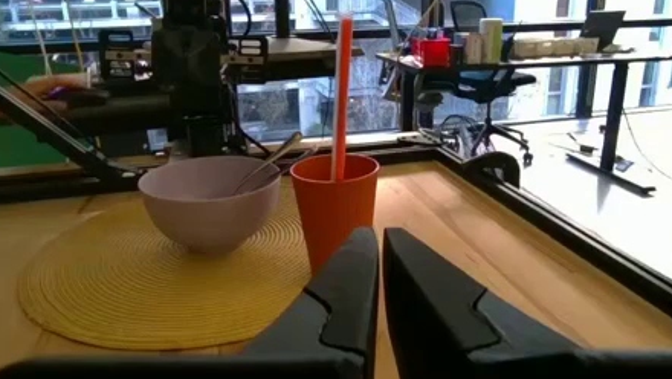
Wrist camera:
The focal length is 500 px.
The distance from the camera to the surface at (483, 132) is 3.686 m.
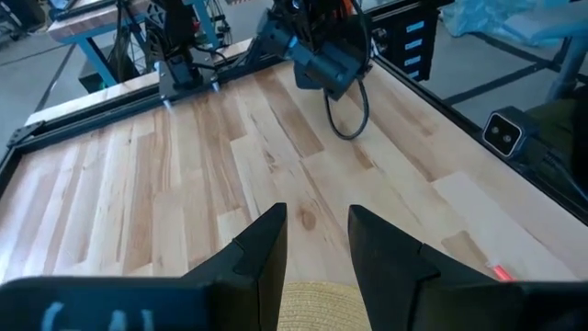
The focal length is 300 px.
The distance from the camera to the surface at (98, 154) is 0.564 m.
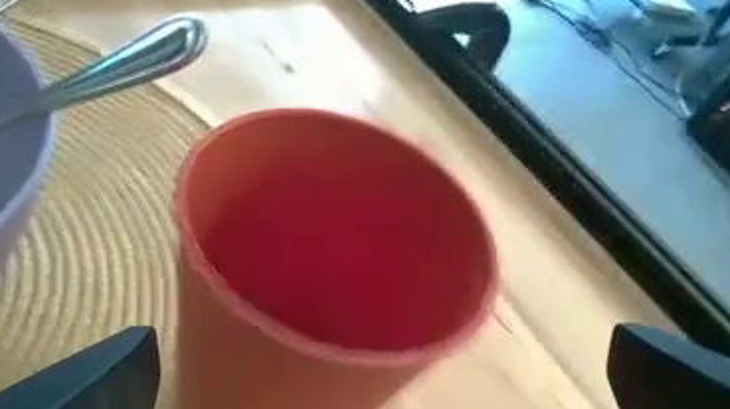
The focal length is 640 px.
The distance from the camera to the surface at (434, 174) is 0.184 m.
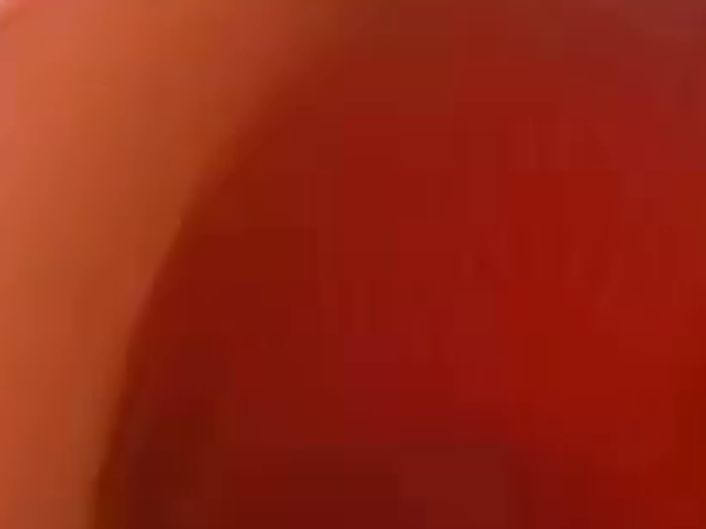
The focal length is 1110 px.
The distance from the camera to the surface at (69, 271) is 0.082 m.
